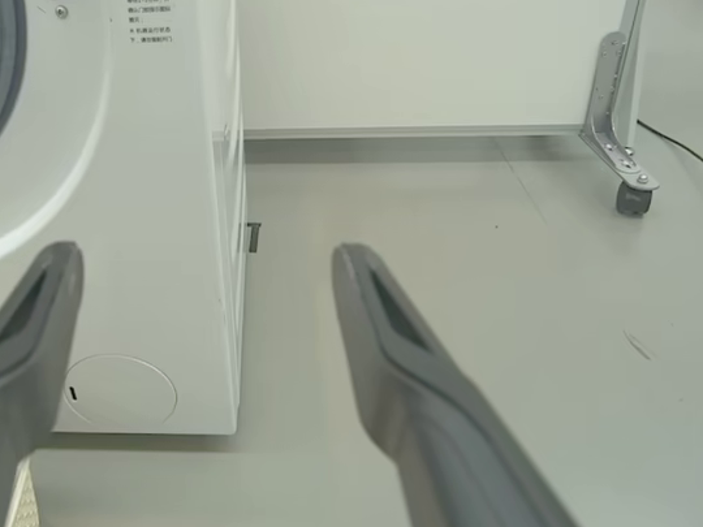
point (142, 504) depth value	564 mm
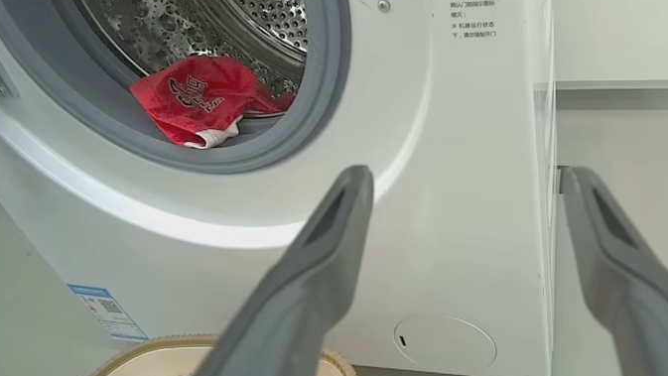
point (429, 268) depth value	424 mm
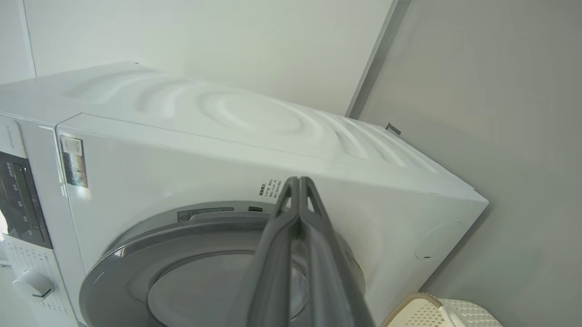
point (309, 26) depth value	687 mm
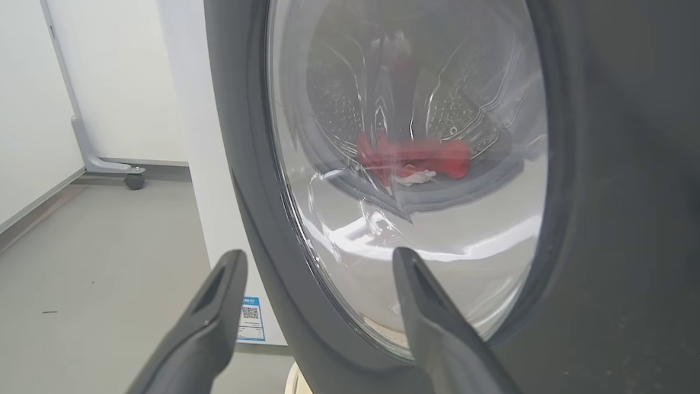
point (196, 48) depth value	363 mm
